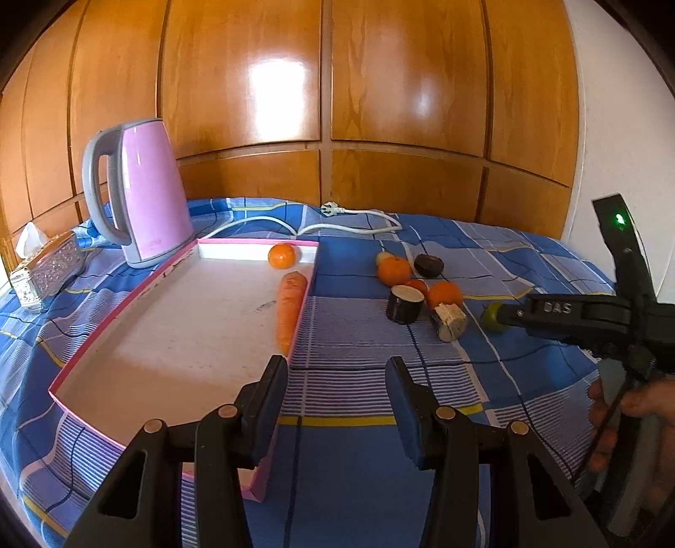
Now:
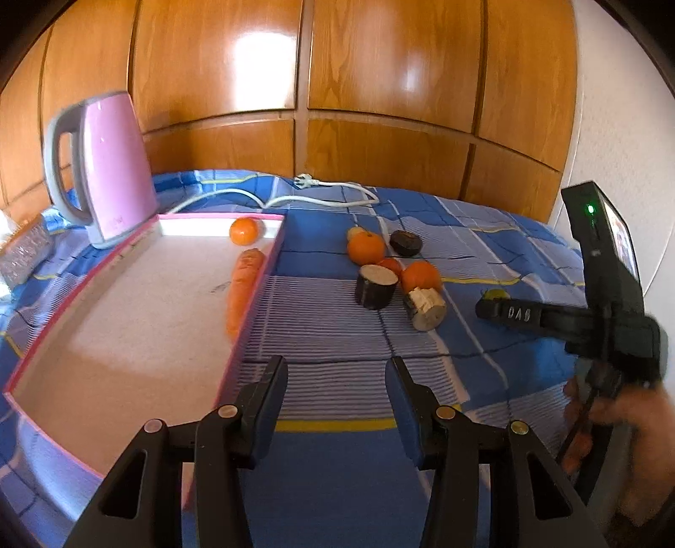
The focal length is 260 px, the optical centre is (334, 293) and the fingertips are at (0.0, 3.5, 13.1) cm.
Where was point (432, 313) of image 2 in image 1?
[455, 325]
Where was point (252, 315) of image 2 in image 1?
[299, 329]
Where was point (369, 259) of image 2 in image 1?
[398, 280]
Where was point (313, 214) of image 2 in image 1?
[343, 240]
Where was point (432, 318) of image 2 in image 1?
[455, 329]
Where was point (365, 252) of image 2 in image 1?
[394, 274]
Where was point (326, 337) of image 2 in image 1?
[364, 347]
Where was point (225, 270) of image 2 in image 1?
[267, 290]
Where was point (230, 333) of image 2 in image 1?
[281, 345]
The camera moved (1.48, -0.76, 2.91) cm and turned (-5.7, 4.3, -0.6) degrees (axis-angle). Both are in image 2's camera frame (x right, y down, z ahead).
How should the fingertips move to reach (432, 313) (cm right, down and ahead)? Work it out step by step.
Same point in image 1: (455, 325)
Lens distortion: too large to triangulate
Estimated depth ≈ 19.5 cm
Right of the camera ≈ 7.7 cm
Down from the camera ≈ 1.5 cm
Offset = (right, down, depth) − fingertips = (7.7, 1.5, 19.5) − (0.0, 3.5, 13.1) = (7.7, -2.0, 6.4) cm
Is that point where the fingertips would close? no
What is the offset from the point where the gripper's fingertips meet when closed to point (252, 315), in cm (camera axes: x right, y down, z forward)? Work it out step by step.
Same point in image 1: (299, 329)
Lens distortion: too large to triangulate
Estimated depth ≈ 18.1 cm
Right of the camera ≈ -6.0 cm
Down from the camera ≈ 1.6 cm
Offset = (right, down, depth) − fingertips = (-6.0, 1.6, 18.1) − (0.0, 3.5, 13.1) = (-6.0, -1.9, 5.0) cm
Is that point where the fingertips would close? no
